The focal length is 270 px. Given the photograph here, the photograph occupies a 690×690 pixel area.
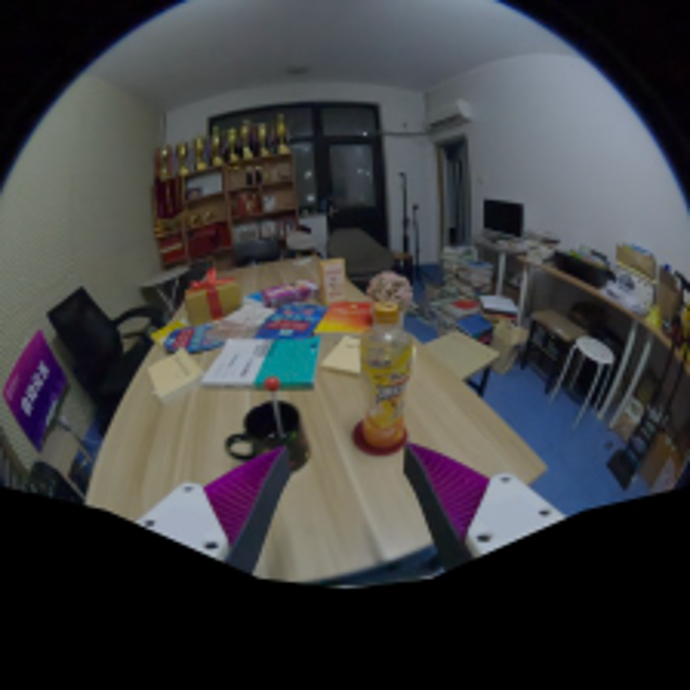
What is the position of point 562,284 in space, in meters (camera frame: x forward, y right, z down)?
(1.586, 1.738, -0.473)

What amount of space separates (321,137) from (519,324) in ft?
9.255

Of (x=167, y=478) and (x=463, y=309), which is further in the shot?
(x=463, y=309)

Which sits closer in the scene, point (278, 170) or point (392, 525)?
point (392, 525)

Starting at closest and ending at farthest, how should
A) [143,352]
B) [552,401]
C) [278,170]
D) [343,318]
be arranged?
[343,318] < [143,352] < [552,401] < [278,170]

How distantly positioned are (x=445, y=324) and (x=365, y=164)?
210.1 cm

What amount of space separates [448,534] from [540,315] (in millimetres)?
1900

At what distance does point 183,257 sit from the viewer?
2361mm

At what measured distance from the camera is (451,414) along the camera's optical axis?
0.394 metres

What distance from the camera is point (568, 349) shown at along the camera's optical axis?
1.377m

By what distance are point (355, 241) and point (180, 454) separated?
2.605m

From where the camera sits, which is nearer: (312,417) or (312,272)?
(312,417)

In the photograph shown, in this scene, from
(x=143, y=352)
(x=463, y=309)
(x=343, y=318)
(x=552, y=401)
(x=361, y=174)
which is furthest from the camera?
(x=361, y=174)

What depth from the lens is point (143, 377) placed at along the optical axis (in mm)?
540

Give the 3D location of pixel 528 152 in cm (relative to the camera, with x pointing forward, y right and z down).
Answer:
(132.2, 148.2, -155.1)

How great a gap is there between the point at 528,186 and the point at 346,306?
2.043 meters

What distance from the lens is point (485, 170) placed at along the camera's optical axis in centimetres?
195.2

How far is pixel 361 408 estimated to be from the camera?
428 millimetres

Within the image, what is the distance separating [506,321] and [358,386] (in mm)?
1767

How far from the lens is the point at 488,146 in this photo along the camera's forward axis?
5.729ft

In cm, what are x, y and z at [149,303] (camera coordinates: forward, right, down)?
(206.7, -189.1, -39.0)

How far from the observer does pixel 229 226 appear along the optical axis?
2400 millimetres

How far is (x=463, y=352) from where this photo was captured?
1.208m
